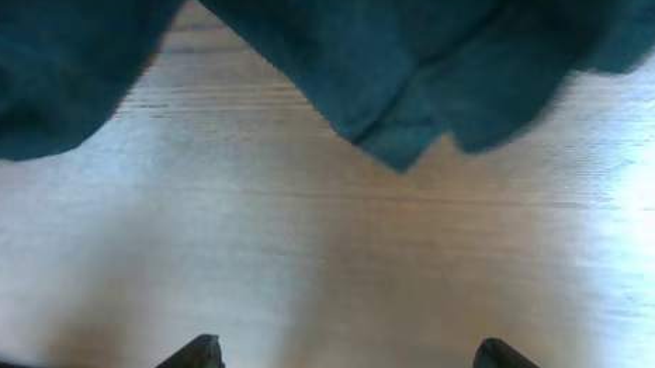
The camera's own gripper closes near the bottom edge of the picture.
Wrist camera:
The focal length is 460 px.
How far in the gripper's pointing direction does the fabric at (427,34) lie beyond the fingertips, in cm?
8.2cm
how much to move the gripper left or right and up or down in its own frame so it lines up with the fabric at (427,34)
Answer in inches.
Right by 1.0in and up by 2.2in
